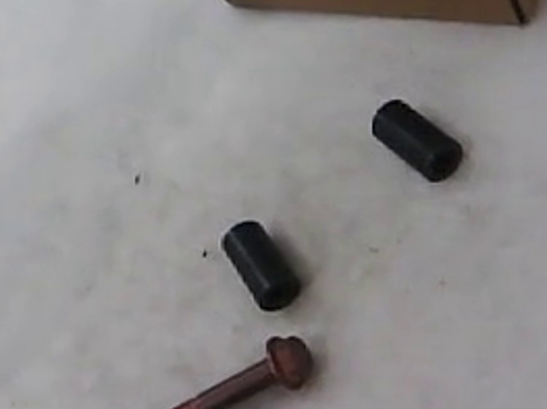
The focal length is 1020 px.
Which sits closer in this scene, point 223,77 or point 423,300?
point 423,300

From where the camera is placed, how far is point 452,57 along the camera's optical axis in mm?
374

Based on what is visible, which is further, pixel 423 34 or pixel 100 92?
pixel 100 92

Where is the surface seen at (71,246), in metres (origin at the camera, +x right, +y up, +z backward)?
(-0.083, -0.017, -0.428)

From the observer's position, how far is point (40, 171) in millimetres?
454

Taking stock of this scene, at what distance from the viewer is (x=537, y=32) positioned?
0.360 meters

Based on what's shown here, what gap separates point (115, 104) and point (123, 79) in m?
0.012

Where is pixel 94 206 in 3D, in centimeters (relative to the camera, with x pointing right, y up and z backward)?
(-7.4, -0.1, -43.1)

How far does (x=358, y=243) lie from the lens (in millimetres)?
363

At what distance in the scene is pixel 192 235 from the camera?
1.312ft

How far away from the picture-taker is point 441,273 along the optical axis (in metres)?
0.344

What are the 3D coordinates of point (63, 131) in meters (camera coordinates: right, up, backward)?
(-0.092, 0.032, -0.458)

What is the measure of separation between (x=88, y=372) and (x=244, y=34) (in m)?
0.152

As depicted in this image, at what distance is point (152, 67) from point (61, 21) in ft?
0.225

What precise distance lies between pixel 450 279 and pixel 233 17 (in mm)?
162

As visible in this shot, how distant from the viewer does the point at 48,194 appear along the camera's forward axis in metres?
0.446

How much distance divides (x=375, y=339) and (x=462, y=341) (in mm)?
31

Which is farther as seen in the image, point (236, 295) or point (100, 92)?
point (100, 92)

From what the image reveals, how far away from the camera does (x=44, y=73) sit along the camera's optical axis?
1.570 ft

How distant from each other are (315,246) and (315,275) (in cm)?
1.1

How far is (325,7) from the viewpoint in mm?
406
